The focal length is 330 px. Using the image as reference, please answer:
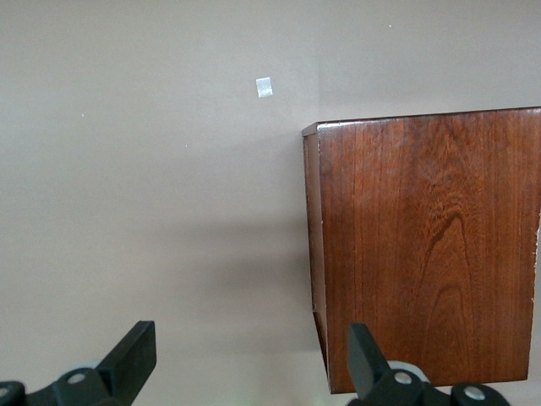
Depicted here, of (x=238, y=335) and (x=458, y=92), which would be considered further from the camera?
(x=238, y=335)

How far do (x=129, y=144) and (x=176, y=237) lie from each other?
18.2cm

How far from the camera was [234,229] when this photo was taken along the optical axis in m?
0.594

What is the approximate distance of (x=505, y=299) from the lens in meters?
0.399

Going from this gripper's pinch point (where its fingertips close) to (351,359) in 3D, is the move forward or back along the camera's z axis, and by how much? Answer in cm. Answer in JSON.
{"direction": "back", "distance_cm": 1.9}

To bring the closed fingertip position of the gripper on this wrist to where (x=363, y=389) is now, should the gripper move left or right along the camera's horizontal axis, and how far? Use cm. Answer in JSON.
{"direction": "right", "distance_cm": 4.5}

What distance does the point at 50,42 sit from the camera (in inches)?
21.11

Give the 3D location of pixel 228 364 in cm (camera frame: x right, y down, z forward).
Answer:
(-8.8, 31.0, 64.2)

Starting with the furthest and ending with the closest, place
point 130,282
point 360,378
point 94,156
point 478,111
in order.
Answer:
point 130,282, point 94,156, point 478,111, point 360,378

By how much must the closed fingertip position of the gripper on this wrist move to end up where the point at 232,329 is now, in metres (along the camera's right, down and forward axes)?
(-0.067, 0.174, 0.464)

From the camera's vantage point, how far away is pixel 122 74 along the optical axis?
1.789 ft

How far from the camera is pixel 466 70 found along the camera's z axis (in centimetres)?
54.7

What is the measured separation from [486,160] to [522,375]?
287 millimetres

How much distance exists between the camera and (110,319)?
0.624 metres

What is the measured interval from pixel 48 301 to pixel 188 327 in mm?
269

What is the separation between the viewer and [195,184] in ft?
1.900

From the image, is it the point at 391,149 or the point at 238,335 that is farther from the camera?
the point at 238,335

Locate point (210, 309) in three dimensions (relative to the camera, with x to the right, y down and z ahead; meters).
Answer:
(-0.120, 0.194, 0.621)

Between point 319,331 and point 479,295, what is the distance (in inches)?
9.71

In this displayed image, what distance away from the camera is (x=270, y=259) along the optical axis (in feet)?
1.981

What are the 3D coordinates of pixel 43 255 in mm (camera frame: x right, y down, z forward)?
(-426, 91, 602)

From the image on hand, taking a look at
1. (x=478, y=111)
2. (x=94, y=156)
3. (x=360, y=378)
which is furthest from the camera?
(x=94, y=156)

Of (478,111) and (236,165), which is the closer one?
(478,111)

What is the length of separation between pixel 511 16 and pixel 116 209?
2.442ft

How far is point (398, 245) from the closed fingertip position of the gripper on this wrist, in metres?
0.272

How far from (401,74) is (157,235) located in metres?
0.509

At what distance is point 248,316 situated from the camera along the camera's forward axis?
62.4 centimetres
